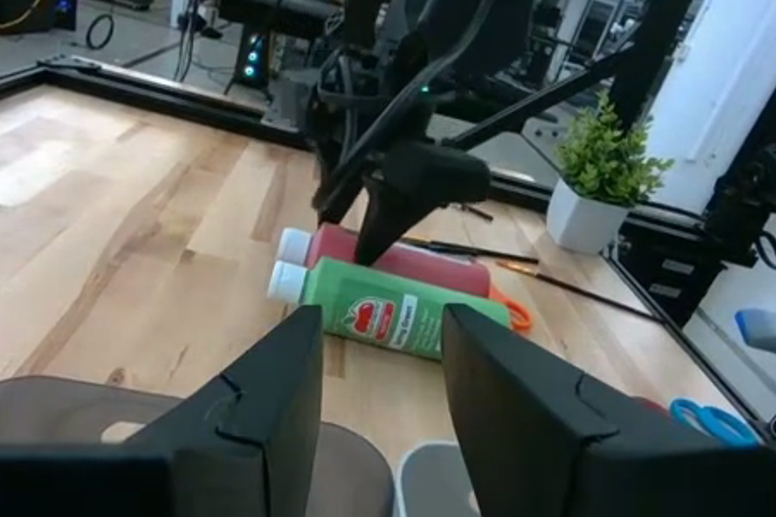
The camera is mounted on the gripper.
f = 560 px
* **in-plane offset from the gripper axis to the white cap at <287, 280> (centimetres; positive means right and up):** [-4.4, -10.5]
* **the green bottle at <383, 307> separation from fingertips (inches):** 10.1
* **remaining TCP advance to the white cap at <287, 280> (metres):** 0.243
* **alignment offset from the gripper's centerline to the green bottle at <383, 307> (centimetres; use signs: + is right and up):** [2.0, -11.7]
